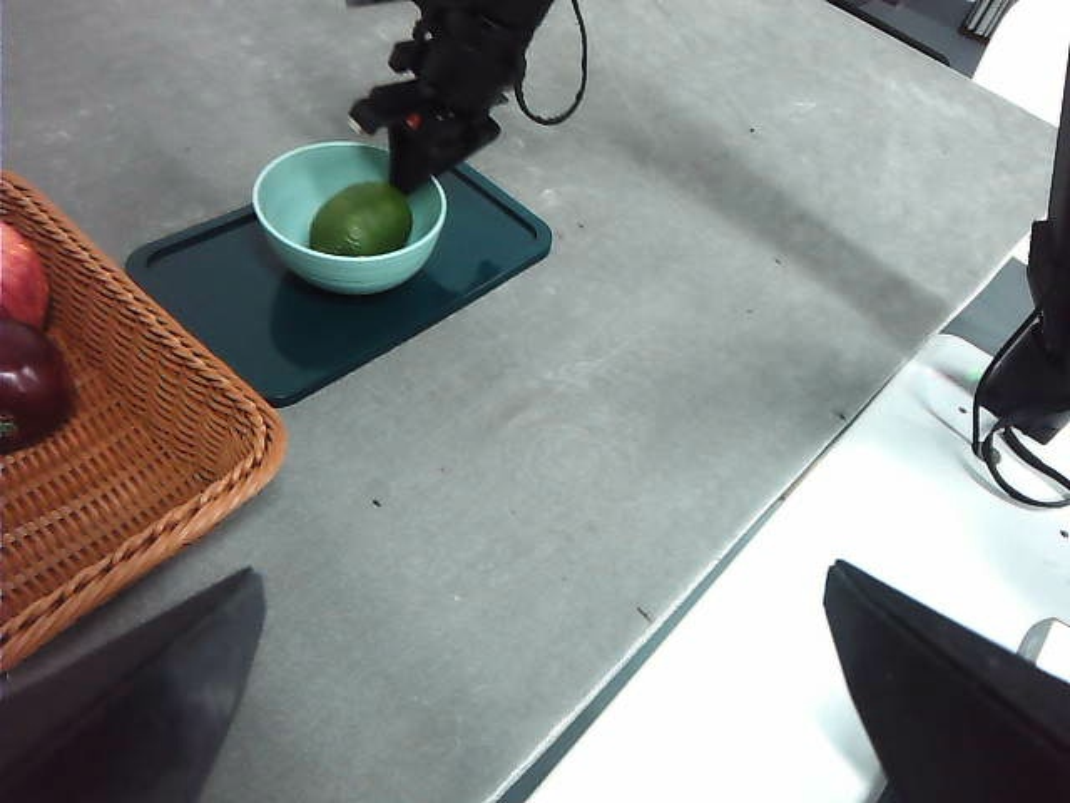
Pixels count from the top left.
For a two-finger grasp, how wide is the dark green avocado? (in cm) 6.3cm.
